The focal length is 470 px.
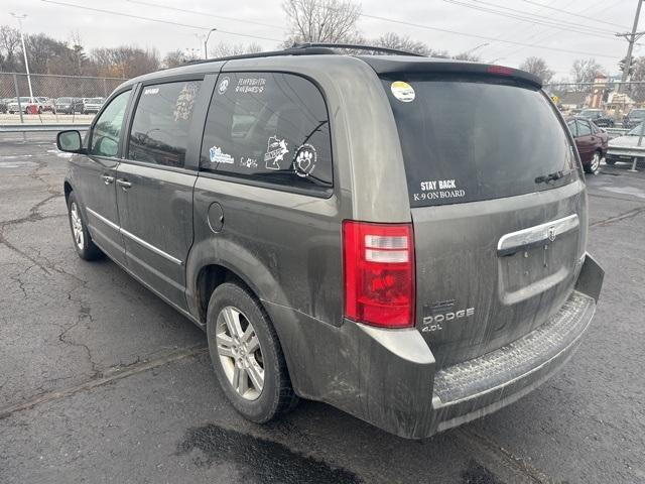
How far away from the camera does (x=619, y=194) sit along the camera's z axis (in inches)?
414

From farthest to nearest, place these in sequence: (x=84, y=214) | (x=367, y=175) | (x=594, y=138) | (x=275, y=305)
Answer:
(x=594, y=138) → (x=84, y=214) → (x=275, y=305) → (x=367, y=175)

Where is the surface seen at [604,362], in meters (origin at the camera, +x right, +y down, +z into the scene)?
(1.99, 0.85, 3.35)

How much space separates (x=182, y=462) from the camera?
233 cm

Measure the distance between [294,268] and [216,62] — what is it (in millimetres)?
1583

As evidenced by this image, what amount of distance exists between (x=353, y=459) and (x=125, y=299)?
265 cm

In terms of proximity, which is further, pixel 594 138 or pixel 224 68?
pixel 594 138

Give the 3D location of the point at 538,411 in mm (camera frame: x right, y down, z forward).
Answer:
(1267, 996, 2779)

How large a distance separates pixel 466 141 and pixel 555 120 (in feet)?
3.33

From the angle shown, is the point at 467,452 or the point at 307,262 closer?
the point at 307,262

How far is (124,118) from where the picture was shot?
3723 mm

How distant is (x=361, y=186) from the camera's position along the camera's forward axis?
189 centimetres

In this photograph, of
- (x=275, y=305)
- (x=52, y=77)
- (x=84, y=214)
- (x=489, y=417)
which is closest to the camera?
(x=275, y=305)

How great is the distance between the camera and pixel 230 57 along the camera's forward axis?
9.42 feet

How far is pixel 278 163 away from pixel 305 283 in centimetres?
60

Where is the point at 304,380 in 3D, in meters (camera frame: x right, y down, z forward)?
(-0.08, 0.65, 2.23)

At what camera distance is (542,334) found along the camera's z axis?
8.05 ft

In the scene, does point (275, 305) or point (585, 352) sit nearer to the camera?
point (275, 305)

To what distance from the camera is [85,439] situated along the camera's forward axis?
247 centimetres

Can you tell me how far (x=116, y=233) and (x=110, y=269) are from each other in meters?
1.17

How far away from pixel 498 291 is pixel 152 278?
242 centimetres

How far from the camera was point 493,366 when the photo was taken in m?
2.16

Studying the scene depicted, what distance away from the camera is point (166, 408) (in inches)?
108
